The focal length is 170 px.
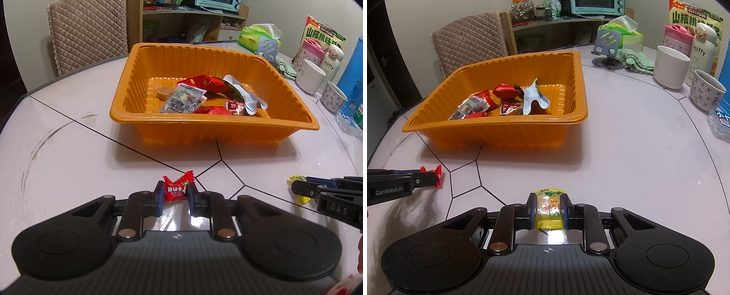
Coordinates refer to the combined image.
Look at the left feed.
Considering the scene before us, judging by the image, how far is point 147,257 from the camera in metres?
0.047

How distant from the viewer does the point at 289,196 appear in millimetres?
187

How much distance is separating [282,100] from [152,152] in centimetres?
23.6

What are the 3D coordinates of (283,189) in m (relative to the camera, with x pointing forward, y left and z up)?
(0.194, -0.146, -0.063)

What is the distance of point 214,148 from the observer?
0.738 feet

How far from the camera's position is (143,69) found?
27.4cm

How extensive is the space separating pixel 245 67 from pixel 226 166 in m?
0.233

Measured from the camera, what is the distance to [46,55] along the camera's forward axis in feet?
2.464

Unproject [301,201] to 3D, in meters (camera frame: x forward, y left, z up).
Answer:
(0.176, -0.171, -0.079)

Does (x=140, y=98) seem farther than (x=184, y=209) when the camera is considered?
Yes

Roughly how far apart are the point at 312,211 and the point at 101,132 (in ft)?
1.074

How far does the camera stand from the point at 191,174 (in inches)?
6.57

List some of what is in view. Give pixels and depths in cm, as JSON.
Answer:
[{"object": "orange tray", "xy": [213, 119], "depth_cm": 15.8}, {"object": "small red candy", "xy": [178, 189], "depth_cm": 14.9}, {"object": "yellow candy", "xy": [294, 178], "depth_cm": 19.2}, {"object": "quilted chair", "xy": [87, 34], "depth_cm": 67.2}]

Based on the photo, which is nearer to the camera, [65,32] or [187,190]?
[187,190]

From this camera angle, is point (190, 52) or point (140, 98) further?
point (190, 52)

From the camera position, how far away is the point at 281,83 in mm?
250

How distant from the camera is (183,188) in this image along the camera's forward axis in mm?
150

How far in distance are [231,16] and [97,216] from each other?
1.356 metres
